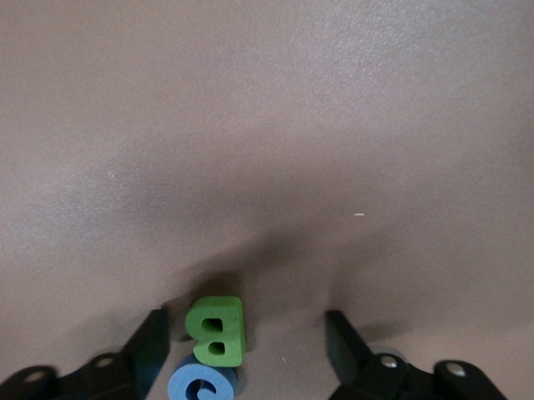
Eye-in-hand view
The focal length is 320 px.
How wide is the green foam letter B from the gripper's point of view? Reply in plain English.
The real-world width of the green foam letter B is close to 0.025 m.
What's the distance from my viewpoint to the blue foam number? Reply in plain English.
The distance from the camera to the blue foam number is 0.148 m.
